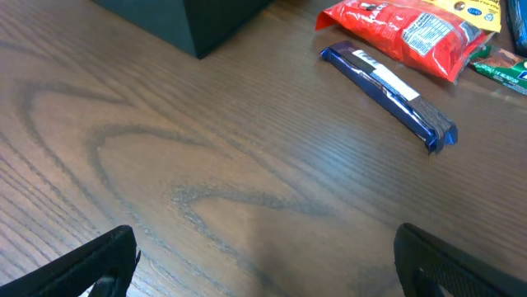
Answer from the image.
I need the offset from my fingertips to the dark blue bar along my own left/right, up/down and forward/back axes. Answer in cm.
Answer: right by 10.8, up by 2.3, forward by 16.0
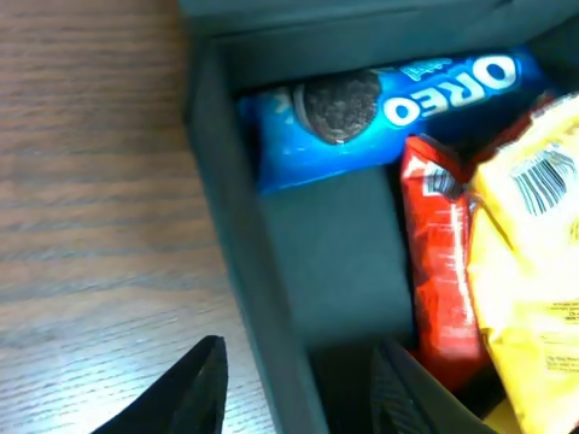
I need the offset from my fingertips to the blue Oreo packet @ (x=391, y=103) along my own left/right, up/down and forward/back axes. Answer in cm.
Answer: right by 4.2, up by 4.2, forward by 10.3
